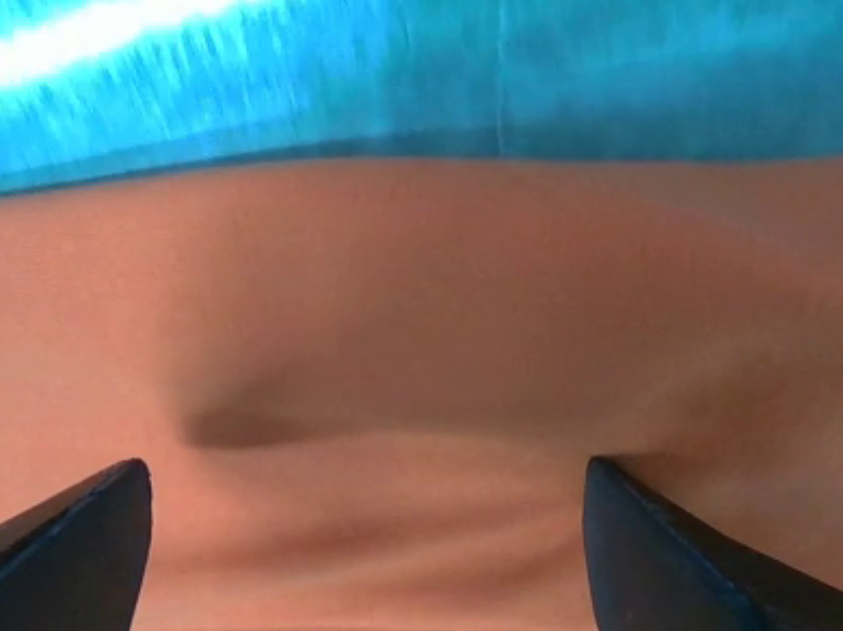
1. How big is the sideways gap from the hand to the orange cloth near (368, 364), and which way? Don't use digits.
one millimetre right
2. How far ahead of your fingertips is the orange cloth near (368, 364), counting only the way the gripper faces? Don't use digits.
thirteen millimetres
